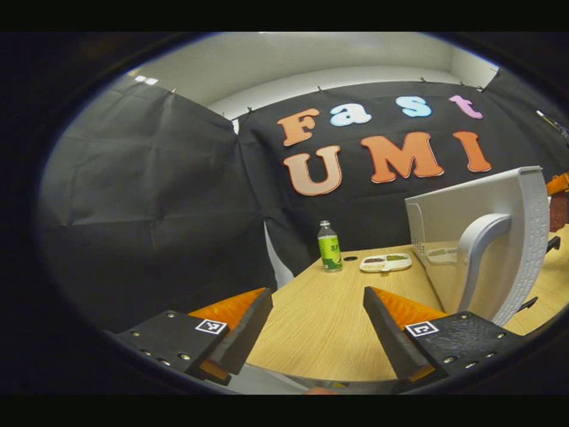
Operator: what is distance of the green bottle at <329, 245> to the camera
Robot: The depth is 55.7 centimetres.
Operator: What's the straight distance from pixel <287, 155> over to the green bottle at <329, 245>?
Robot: They're about 71.7 centimetres apart.
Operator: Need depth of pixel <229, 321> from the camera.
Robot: Roughly 8.9 centimetres.
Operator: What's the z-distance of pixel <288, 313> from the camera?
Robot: Close to 34.7 centimetres.
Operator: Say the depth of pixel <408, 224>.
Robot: Roughly 76.5 centimetres.
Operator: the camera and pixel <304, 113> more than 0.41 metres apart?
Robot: Yes.
